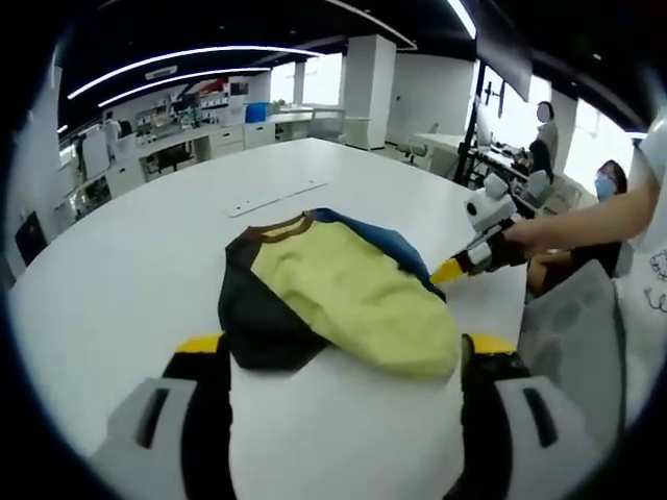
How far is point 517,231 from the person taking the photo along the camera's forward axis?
254 mm

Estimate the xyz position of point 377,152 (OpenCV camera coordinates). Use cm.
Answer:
(73.0, -196.4, 432.0)

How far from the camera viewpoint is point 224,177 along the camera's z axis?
0.637 metres

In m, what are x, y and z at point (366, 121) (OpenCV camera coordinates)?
(0.429, -2.305, 3.607)

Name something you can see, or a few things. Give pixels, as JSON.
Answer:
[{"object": "background benches", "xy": [198, 141]}]

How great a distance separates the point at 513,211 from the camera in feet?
0.873

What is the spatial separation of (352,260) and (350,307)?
0.100m

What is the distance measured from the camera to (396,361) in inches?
7.39

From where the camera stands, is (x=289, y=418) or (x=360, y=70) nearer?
(x=289, y=418)

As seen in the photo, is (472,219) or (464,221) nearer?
(472,219)

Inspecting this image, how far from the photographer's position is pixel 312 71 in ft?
16.033

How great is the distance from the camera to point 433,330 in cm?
22.7

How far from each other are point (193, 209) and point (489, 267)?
64.5cm

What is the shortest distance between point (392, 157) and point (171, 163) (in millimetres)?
3822

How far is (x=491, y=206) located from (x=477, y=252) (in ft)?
0.255

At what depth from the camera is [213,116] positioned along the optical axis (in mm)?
4574

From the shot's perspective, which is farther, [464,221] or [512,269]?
[464,221]

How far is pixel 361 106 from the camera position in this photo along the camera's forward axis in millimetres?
3861
